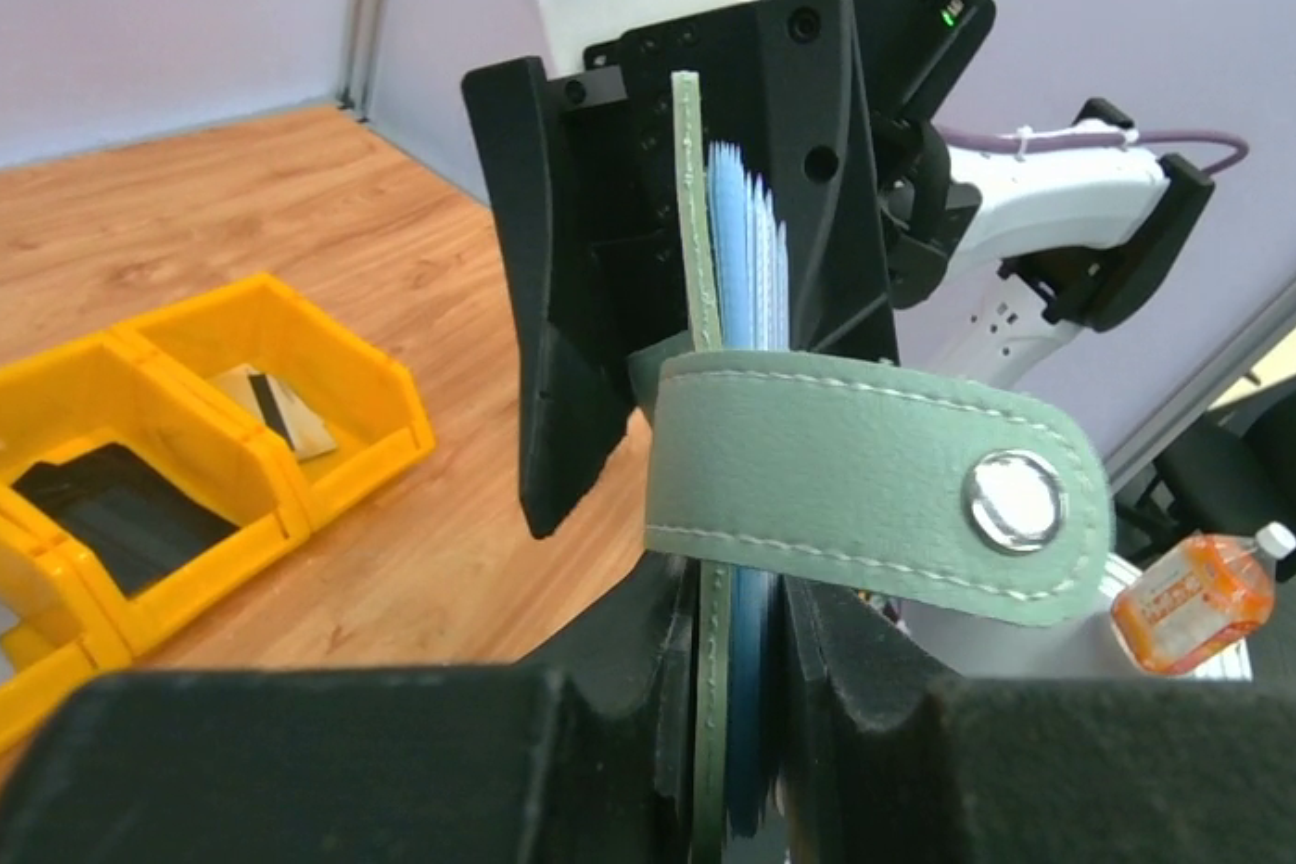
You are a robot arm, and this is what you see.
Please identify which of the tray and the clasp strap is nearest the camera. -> The clasp strap.
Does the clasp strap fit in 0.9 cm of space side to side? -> No.
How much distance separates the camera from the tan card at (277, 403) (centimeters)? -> Approximately 61.5 cm.
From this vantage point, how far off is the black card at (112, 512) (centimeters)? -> Approximately 50.5 cm.
